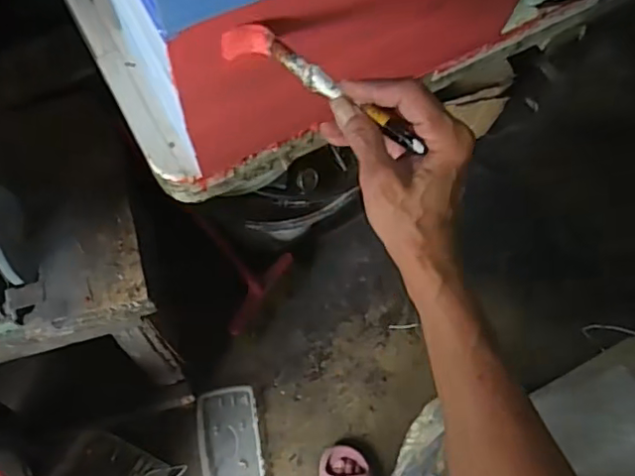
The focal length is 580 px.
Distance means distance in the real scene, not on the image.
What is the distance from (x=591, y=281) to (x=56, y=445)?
135.9 centimetres

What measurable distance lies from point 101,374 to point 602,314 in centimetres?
123.4

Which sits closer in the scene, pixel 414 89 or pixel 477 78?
pixel 414 89

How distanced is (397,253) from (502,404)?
118 mm

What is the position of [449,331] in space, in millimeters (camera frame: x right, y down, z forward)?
(87, 63, 393)

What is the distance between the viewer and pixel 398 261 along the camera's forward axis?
1.336 feet

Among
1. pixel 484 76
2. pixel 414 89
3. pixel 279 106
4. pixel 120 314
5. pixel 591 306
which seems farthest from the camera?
pixel 591 306

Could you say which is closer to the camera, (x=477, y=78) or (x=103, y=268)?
(x=103, y=268)

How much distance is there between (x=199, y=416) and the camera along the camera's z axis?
1340 mm

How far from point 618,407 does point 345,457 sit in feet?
2.132

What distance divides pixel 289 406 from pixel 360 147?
1103mm

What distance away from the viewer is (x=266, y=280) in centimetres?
138.6

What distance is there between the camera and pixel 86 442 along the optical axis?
127.8 cm

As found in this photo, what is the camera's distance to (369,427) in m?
1.384

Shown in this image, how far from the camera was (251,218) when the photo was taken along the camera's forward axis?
1144 mm

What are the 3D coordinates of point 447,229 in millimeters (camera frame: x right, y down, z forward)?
(84, -5, 390)

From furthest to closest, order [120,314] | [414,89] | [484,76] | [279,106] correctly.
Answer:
1. [484,76]
2. [120,314]
3. [279,106]
4. [414,89]

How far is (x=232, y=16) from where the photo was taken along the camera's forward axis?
40.2 centimetres

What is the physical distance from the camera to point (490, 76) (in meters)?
1.266

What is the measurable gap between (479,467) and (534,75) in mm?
1382

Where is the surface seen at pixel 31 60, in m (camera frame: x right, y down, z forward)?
(-0.483, -0.298, 0.969)

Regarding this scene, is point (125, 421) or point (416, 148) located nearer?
point (416, 148)

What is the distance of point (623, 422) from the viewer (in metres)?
0.833
